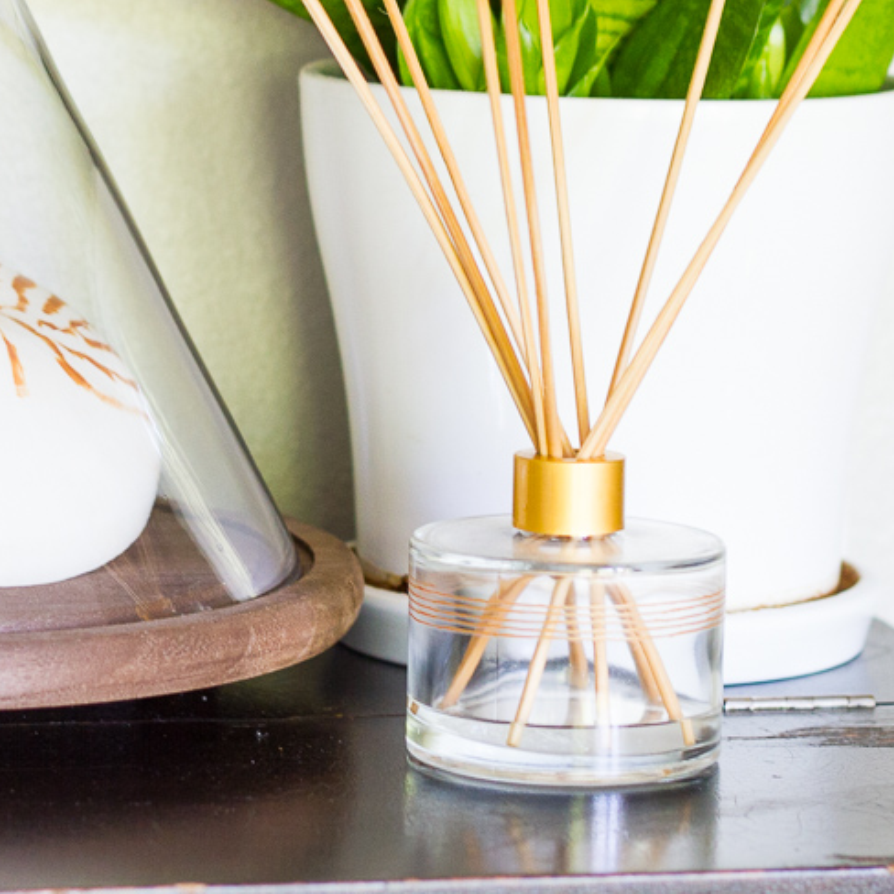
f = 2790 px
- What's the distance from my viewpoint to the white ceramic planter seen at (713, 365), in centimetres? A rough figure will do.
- Its depth is about 79 cm.
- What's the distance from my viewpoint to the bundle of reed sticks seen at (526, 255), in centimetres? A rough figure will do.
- Its depth is about 79 cm.
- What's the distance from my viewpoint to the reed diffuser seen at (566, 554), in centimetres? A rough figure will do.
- Its depth is about 72 cm.
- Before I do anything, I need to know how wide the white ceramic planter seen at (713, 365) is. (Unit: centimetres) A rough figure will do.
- Just about 17 cm.
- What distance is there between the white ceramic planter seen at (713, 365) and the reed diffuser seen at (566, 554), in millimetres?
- Roughly 98 mm in a straight line.
